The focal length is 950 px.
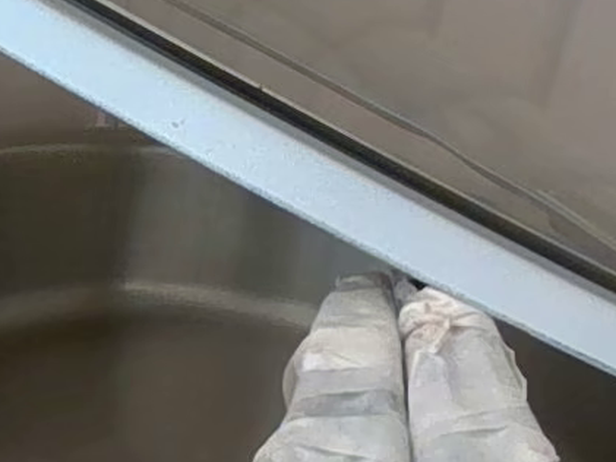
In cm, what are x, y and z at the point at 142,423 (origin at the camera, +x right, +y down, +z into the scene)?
(-7.0, 8.2, 39.3)

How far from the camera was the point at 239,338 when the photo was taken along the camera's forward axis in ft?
1.452

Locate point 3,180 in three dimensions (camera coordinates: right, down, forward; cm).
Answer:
(-12.7, -2.0, 40.0)

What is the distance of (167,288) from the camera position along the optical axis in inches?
17.61

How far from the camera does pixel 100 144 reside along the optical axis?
1.379 ft

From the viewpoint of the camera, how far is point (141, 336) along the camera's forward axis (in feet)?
1.411

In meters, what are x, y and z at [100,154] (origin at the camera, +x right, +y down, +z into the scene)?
(-0.091, -0.032, 0.420)

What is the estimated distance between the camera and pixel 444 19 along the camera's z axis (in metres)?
0.517

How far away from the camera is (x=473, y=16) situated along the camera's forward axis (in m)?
0.502

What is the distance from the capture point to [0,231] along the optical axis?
40.6 cm

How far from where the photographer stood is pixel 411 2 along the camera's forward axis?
0.531m

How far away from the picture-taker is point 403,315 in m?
0.132

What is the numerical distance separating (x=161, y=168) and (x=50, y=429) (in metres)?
0.126
